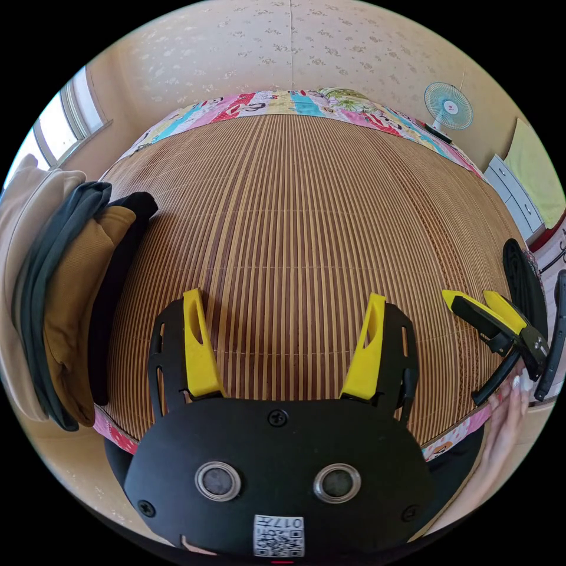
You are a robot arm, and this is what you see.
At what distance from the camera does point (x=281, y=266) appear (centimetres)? approx. 14.8 cm
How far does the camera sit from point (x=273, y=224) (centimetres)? approx. 16.6 cm
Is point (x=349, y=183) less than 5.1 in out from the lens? no
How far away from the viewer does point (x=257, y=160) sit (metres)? approx. 0.217 m
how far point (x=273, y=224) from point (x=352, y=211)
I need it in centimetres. approx. 9.4 cm
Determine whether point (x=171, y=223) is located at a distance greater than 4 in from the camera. yes
